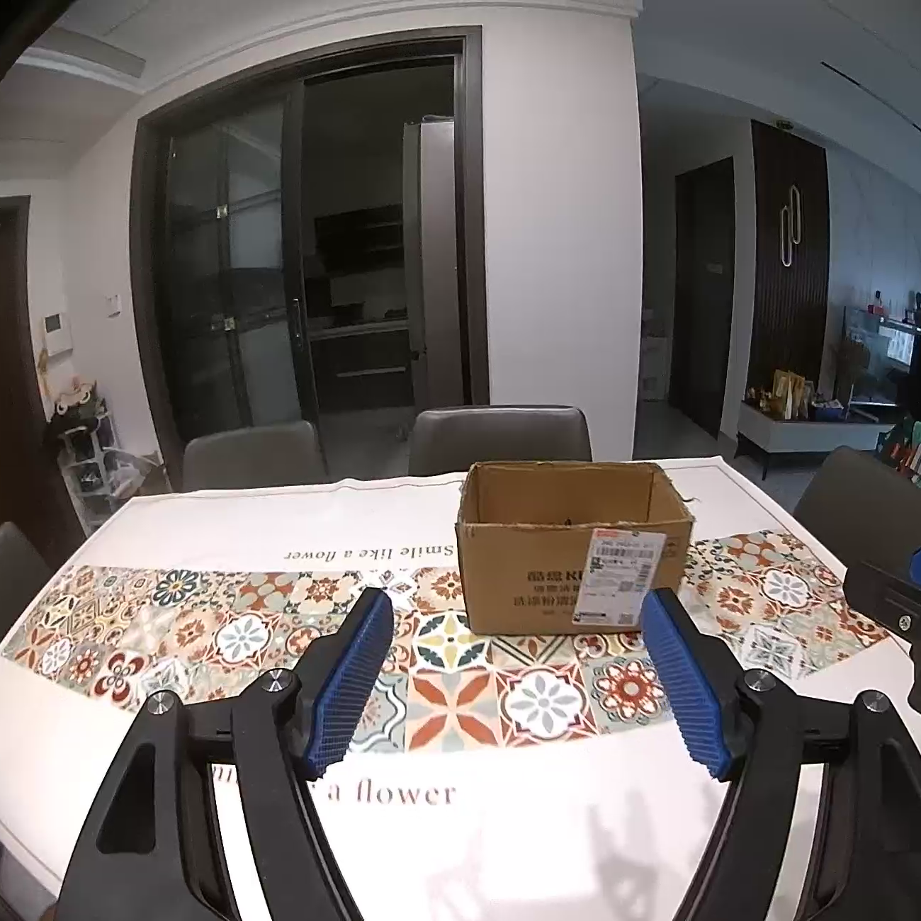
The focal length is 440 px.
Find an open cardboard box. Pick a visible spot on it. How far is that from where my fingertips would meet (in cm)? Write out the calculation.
Where the fingertips would meet: pixel (516, 595), depth ≈ 13.1 cm
Open cardboard box: pixel (572, 545), depth ≈ 40.9 cm
Ahead = object depth - fingertip depth = 40.9 - 13.1 = 27.8 cm
Right of the fingertips ≈ 5.3 cm
Down from the fingertips ≈ 2.6 cm
Straight-line distance = √(ahead² + right² + down²) = √(27.8² + 5.3² + 2.6²) = 28.4 cm
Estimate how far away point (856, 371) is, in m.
2.199
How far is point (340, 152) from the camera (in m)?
2.599
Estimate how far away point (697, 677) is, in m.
0.085
